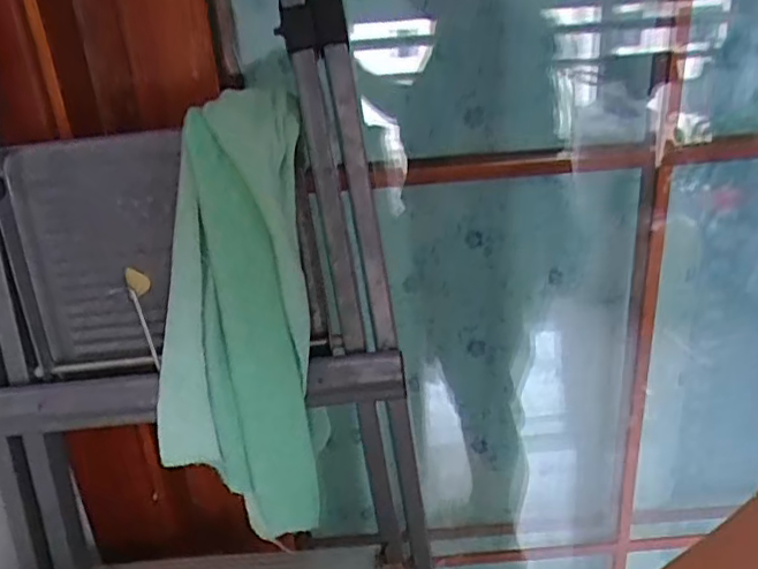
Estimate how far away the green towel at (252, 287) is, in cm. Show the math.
Edge pixels: (226, 89), (266, 540)
Actual span ≈ 34.6 cm
Apparent span = √((266 - 226)² + (540 - 89)²) = 453 px
Focal length ≈ 660 px
Depth = focal length × actual span / apparent span = 660 × 34.6 / 453 = 50.4 cm
